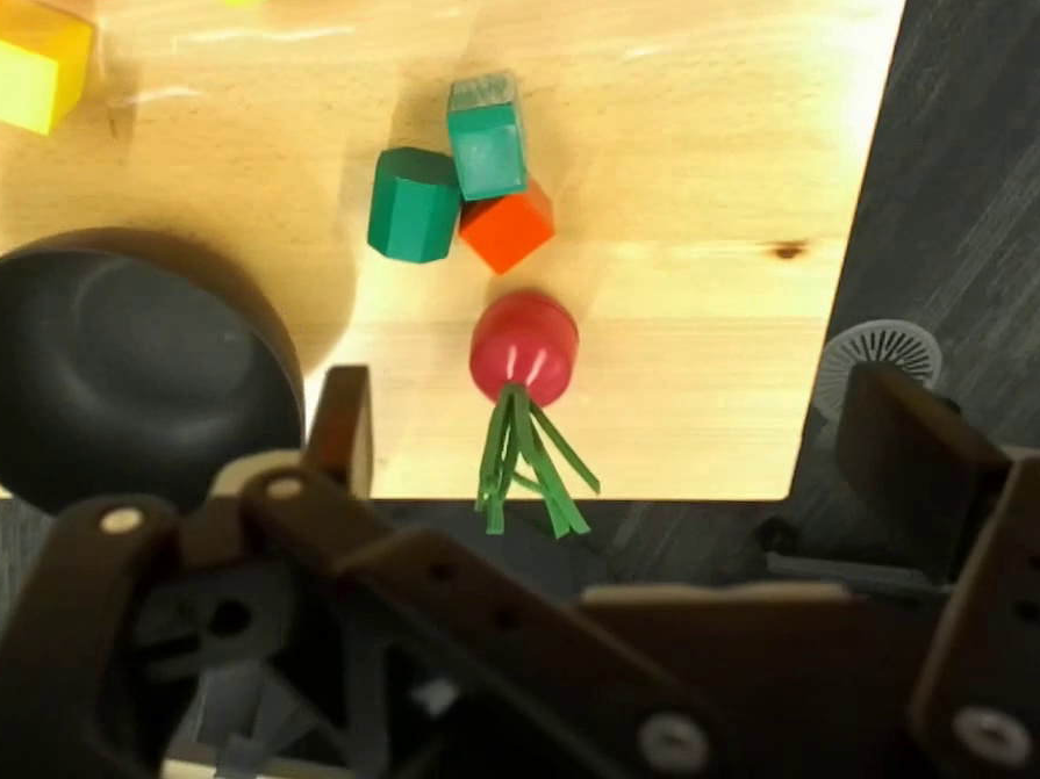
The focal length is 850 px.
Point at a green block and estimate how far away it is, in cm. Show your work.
Pixel: (415, 207)
Edges: (406, 262), (425, 150)
Apparent size = √((425 − 406)² + (262 − 150)²) = 114 px
True size ≈ 5.2 cm
Depth = focal length × true size ÷ apparent size = 850 × 5.2 ÷ 114 = 38.8 cm
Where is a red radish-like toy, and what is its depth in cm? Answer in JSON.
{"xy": [522, 343], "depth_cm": 40.9}
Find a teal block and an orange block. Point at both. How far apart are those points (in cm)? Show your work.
Teal block: pixel (487, 142), depth ≈ 35.2 cm
Orange block: pixel (508, 224), depth ≈ 38.6 cm
Offset in the image plane ≈ 3.0 cm
Depth offset = 38.6 − 35.2 = 3.4 cm
Total distance = √(offset in the image plane² + depth offset²) = √(3.0² + 3.4²) = 4.5 cm
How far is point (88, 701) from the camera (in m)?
0.08
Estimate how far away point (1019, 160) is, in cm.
121.9
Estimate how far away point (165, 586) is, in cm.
9.6
